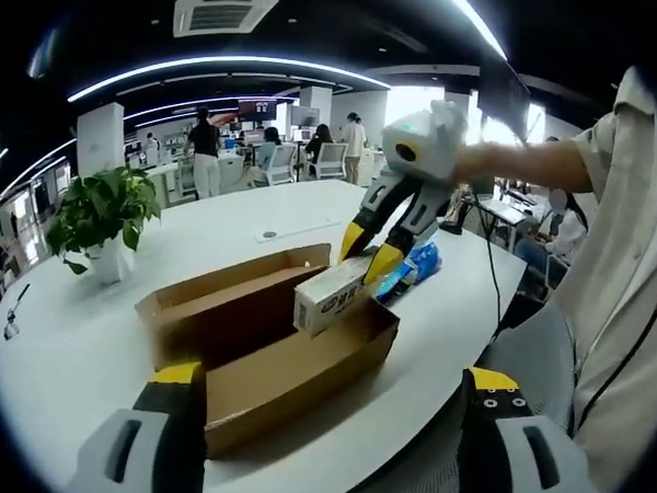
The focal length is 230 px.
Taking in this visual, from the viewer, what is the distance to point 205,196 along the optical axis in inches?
100.12

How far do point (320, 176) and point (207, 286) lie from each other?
2.933 meters

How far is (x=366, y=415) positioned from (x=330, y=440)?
0.058 m

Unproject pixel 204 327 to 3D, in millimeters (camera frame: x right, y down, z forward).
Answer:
(-169, 105, 266)

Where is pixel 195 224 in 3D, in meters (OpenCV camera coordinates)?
(-0.482, -0.088, 0.736)

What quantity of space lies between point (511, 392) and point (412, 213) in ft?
0.619

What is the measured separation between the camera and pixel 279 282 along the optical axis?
0.327 metres

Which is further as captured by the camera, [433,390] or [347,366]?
[433,390]

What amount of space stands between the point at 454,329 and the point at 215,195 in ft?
9.541

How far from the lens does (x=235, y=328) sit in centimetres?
29.9

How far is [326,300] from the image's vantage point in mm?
198

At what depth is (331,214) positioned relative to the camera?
2.761 ft

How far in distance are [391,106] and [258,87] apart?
3.612 m

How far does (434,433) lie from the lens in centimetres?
20.7

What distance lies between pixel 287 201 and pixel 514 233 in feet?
6.007

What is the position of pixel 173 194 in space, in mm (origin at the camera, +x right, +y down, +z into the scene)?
(-2253, -796, 2758)

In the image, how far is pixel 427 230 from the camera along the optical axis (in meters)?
0.219

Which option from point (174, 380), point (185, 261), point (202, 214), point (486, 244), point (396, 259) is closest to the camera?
point (174, 380)

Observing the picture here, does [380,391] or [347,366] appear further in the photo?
[380,391]

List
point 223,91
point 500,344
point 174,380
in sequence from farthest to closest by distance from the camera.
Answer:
1. point 223,91
2. point 500,344
3. point 174,380

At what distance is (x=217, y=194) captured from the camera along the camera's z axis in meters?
2.632

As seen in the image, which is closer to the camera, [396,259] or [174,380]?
[174,380]

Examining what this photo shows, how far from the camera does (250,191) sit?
112.0 cm
